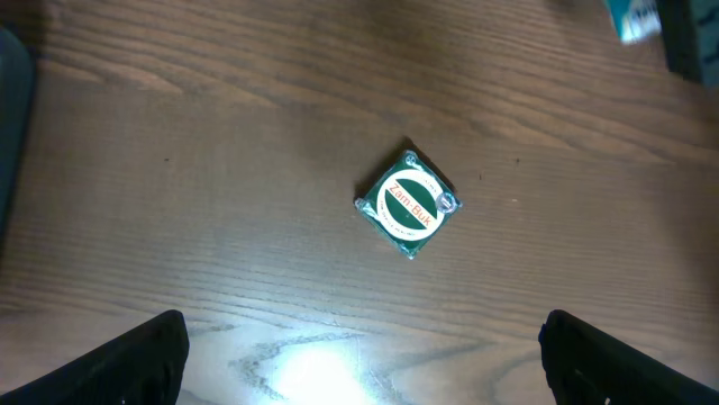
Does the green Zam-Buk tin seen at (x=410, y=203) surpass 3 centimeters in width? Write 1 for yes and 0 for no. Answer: 1
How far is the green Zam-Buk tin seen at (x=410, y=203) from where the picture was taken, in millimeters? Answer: about 291 millimeters
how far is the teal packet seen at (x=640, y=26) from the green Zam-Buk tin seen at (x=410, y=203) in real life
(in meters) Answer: about 0.199 meters
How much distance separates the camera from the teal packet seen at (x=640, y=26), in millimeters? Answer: about 247 millimeters
